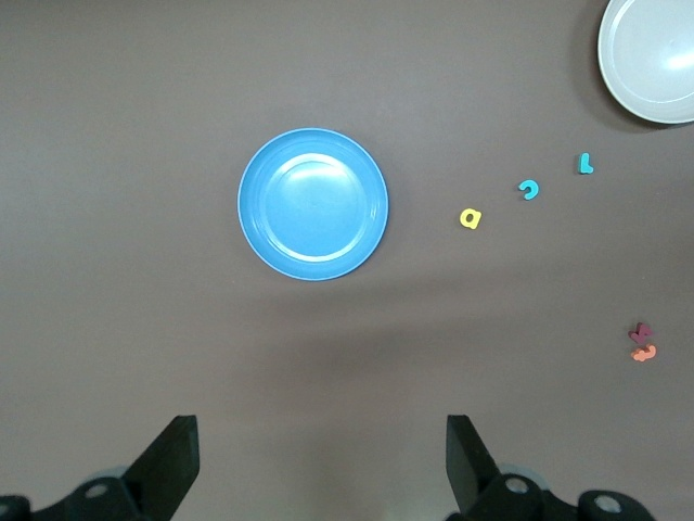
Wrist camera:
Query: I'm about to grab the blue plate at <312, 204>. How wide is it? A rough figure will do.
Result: About 20 cm.
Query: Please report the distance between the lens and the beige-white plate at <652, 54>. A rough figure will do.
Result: The beige-white plate at <652, 54> sits about 52 cm away.
